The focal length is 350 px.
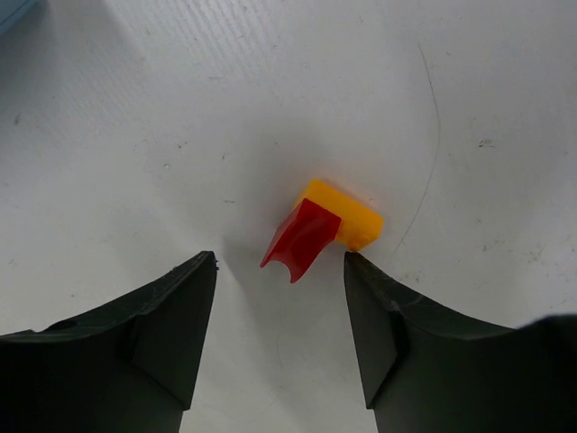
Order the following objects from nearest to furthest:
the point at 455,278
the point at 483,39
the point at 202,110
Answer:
the point at 483,39
the point at 202,110
the point at 455,278

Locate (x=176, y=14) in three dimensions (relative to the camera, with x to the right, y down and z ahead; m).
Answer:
(-0.038, -0.069, 0.117)

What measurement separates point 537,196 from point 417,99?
60mm

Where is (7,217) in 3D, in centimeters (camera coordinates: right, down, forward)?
(-13.5, -0.2, 16.7)

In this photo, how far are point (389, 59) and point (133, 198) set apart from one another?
0.12m

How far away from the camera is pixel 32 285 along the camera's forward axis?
0.19 metres

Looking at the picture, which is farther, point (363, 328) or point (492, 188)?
point (492, 188)

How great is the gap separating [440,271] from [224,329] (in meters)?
0.11

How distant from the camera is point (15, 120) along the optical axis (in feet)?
0.47

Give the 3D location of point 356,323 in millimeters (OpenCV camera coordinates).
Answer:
(23, 35, 122)

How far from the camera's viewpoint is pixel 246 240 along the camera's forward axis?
0.513 ft

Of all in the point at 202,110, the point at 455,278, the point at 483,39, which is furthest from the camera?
the point at 455,278

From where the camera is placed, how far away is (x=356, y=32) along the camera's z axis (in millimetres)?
113

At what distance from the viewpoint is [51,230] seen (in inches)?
6.58

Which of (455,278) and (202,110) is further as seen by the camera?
(455,278)

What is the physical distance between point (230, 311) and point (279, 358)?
1.57 inches

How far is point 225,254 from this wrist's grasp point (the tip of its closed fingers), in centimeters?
2.7

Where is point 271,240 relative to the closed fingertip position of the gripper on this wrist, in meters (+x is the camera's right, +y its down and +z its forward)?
(-0.003, -0.008, 0.005)

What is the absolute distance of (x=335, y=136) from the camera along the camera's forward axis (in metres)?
0.13

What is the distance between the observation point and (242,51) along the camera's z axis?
12.0 cm

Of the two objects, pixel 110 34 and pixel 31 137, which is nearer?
pixel 110 34

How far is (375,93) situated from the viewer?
0.397ft

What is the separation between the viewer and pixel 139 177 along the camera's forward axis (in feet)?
0.48

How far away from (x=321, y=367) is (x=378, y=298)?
11.3cm

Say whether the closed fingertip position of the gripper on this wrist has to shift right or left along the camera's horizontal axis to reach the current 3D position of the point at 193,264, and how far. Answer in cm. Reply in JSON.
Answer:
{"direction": "left", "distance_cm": 2.9}

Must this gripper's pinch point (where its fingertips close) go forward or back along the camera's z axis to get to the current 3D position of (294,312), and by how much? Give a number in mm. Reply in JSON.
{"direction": "forward", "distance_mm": 24}

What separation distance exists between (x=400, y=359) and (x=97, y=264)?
0.16m
